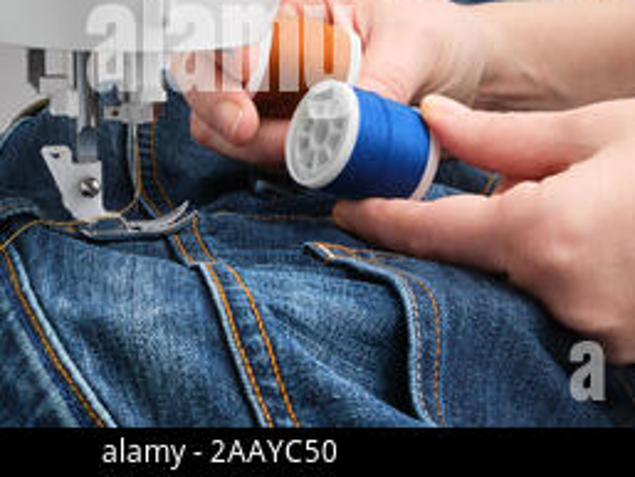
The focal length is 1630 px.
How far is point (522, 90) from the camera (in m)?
0.68
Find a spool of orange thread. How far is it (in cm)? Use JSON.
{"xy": [302, 63], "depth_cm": 57.0}
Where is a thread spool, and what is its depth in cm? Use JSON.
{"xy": [359, 147], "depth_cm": 48.8}
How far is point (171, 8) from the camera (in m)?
0.46
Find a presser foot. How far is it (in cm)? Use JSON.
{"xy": [92, 203], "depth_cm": 53.3}
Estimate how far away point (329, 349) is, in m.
0.44
